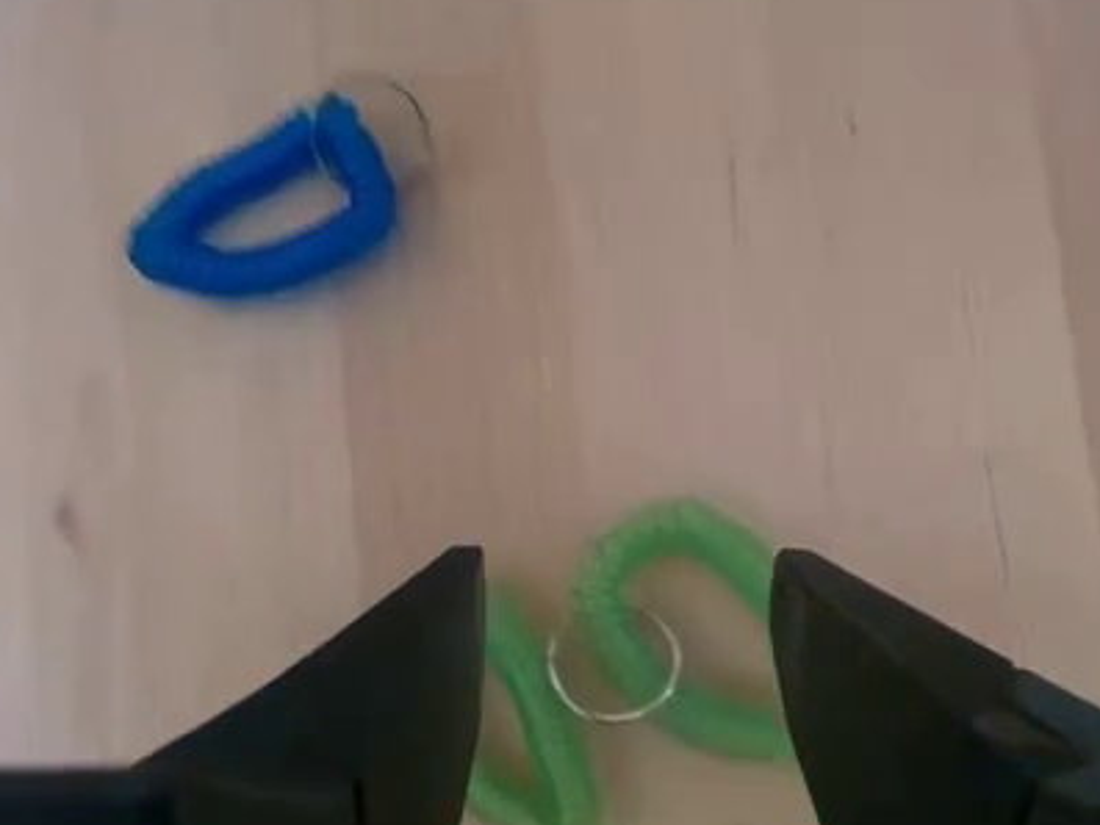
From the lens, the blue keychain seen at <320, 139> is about 18.2 cm away.
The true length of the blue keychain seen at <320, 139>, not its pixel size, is 5.2 cm.
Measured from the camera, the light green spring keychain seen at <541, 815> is 17.2 cm away.
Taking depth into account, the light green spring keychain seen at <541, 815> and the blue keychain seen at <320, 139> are 14.0 cm apart.
